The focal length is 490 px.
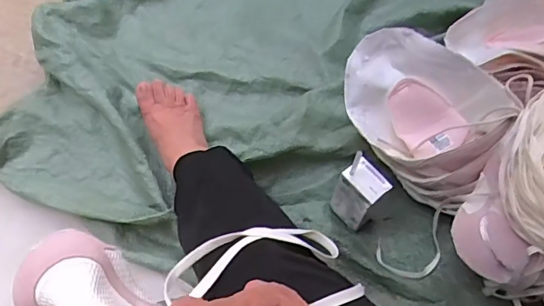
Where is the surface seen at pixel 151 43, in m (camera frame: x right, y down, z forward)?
(-0.207, -0.187, 0.844)

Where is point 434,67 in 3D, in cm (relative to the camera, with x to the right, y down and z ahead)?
(22.0, -11.5, 66.4)

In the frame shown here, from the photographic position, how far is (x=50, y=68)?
0.748m

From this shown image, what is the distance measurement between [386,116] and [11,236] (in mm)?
558

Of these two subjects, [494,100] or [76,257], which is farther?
[494,100]

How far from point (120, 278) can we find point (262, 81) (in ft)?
1.582

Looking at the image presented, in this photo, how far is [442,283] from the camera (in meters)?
0.714

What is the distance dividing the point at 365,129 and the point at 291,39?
0.793 feet

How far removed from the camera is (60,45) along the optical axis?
29.18 inches

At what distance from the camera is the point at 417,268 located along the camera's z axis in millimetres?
721

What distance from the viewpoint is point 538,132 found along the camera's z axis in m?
0.557

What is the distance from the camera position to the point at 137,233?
71.6 centimetres

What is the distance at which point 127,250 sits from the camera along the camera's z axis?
27.06 inches

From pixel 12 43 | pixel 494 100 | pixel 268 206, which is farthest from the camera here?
pixel 12 43

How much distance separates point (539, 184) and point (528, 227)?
0.048 meters

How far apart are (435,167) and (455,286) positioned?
0.667 ft

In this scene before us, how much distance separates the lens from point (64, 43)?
749mm

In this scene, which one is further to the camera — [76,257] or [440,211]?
[440,211]

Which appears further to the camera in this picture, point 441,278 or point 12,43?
point 12,43

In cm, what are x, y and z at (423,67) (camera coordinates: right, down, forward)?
(20.7, -11.6, 67.3)

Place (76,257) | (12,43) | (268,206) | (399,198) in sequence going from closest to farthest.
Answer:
(76,257) → (268,206) → (399,198) → (12,43)

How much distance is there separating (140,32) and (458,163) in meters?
0.566

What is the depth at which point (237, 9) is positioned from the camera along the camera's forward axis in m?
0.894
